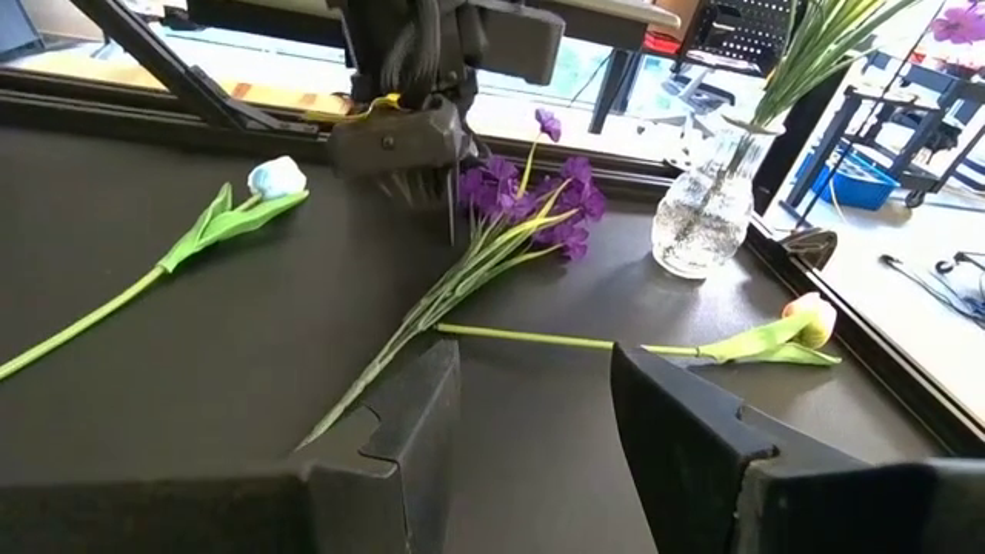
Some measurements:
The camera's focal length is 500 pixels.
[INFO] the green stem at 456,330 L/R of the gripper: left
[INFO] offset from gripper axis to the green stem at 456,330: 3.9 cm left; 8.6 cm down
